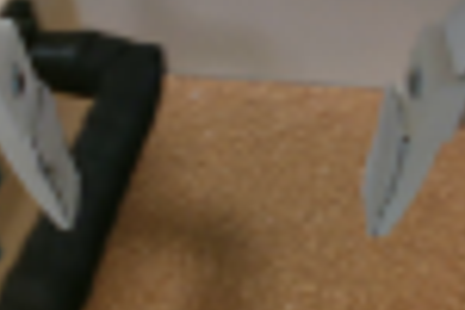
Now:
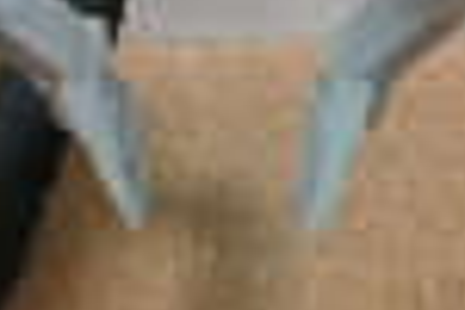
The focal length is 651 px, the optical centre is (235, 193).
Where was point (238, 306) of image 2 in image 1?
out of view
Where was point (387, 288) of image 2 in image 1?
[351, 309]
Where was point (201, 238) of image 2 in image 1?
[201, 256]
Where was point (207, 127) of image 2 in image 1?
[210, 158]
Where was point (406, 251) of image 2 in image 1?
[369, 279]
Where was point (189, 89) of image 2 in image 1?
[196, 123]
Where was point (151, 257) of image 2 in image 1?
[159, 270]
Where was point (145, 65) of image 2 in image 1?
hidden
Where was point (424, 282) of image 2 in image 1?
[381, 306]
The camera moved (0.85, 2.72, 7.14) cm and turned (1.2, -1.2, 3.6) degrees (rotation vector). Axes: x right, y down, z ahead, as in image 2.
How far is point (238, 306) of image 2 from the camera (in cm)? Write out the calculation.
Match in image 1: out of view, so can't triangulate
Depth ≈ 32.6 cm
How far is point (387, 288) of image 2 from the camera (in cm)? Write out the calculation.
Match in image 1: (351, 309)
Lens distortion: small
Corrected for the turn = (351, 309) rotated by (-1.2, 1.2, -3.6) degrees = (373, 316)
Disparity in y = 316 - 288 = 28 px
Pixels from centre = 316 - 193 = 123 px
Depth = (focal length * move down - pixels from centre * move ahead) / disparity = (651 * 2.72 - 123 * 7.14) / 28 = (1770.72 - 878.22) / 28 = 892.5 / 28 = 31.9 cm
